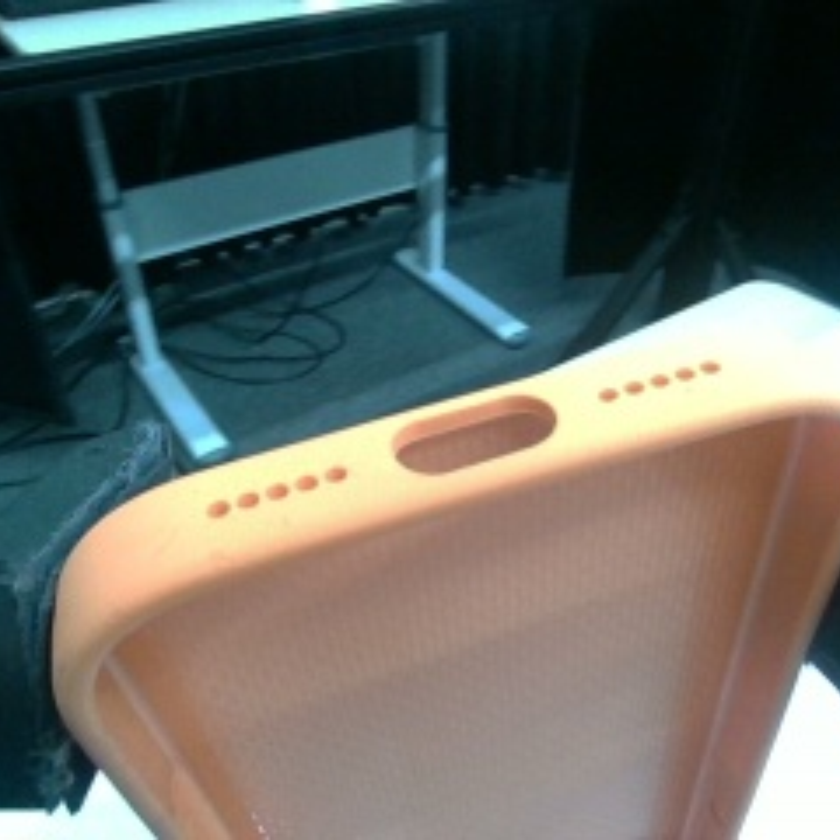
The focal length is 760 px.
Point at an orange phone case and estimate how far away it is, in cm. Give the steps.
Location: (481, 593)
Endpoints: (61, 586), (831, 586)
Size in pixels = 831 - 61 = 770 px
True size ~ 7.6 cm
Distance = focal length * true size / size in pixels = 760 * 7.6 / 770 = 7.5 cm
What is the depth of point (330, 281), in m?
1.901
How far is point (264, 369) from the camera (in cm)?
162.7
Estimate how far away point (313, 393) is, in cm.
156.3
